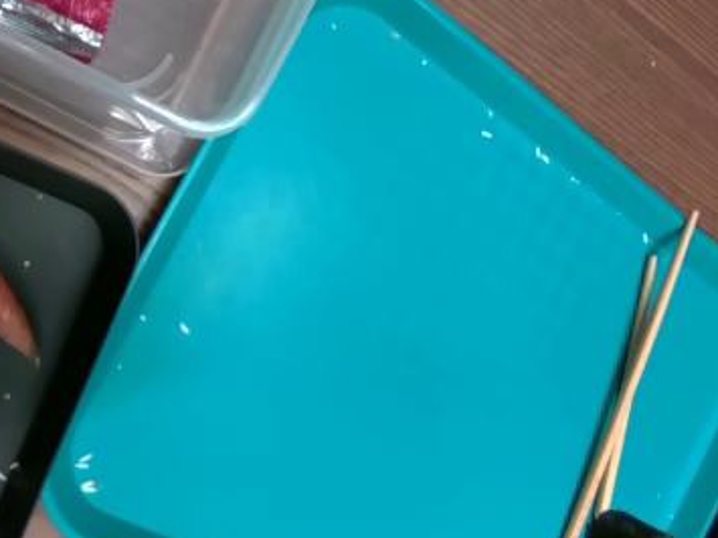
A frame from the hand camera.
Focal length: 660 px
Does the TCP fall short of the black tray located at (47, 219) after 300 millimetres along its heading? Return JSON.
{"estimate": false}
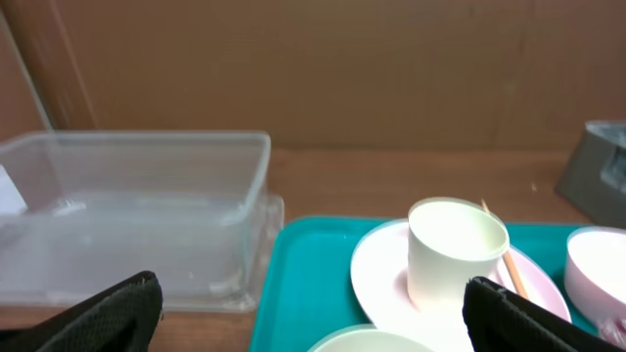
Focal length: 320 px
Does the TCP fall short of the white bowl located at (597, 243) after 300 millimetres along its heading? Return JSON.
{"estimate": false}
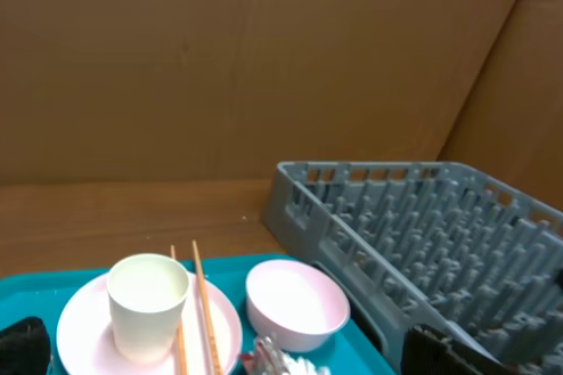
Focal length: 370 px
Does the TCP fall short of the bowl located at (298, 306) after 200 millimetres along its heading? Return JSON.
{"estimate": true}
